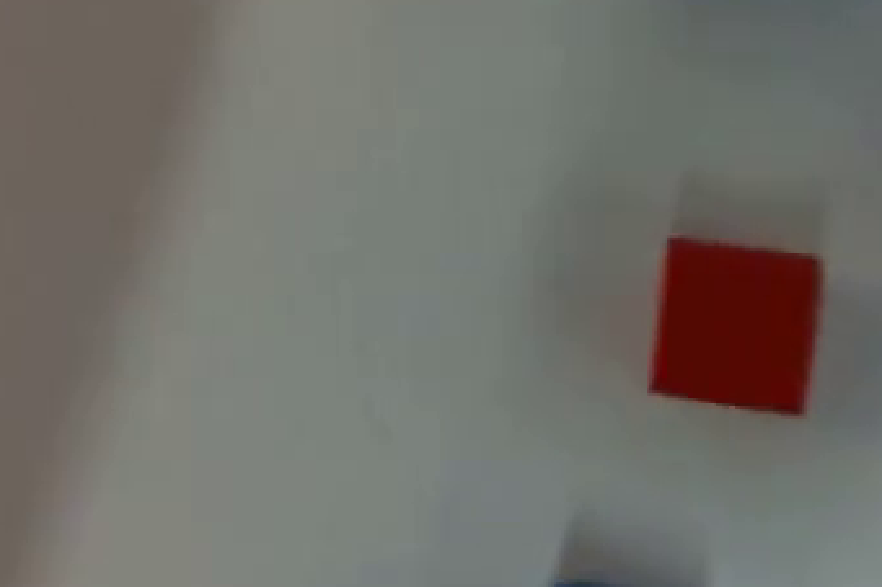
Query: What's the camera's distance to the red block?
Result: The z-distance from the camera to the red block is 30.9 centimeters.
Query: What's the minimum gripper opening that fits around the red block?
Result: The span of the red block from edge to edge is 3.1 centimeters.
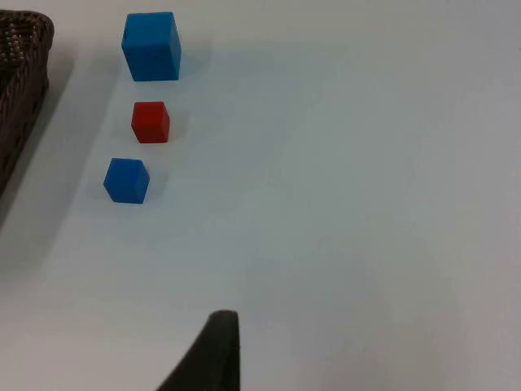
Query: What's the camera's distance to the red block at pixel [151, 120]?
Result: The z-distance from the camera to the red block at pixel [151, 120] is 47.9 centimeters.
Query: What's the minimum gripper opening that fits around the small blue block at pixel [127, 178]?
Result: The span of the small blue block at pixel [127, 178] from edge to edge is 4.1 centimeters.
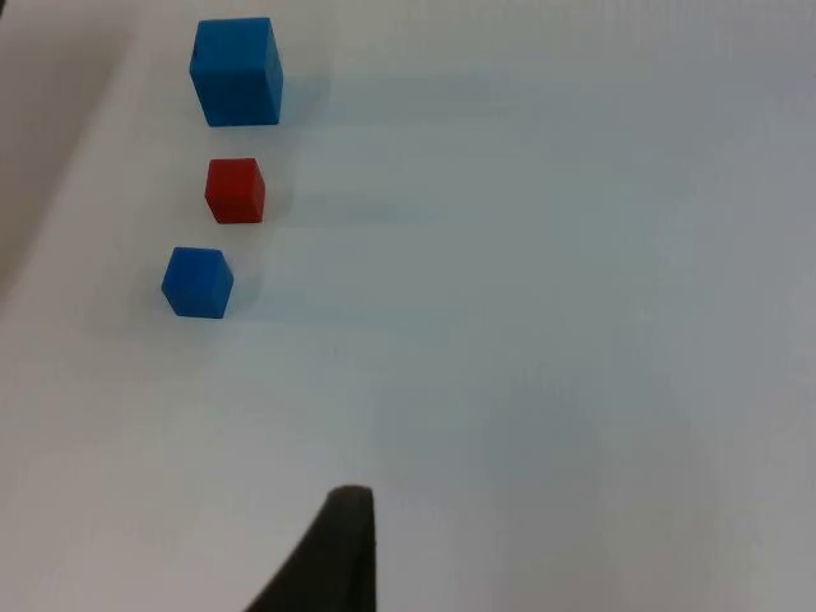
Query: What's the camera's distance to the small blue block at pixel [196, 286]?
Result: The z-distance from the camera to the small blue block at pixel [196, 286] is 44.1 centimeters.
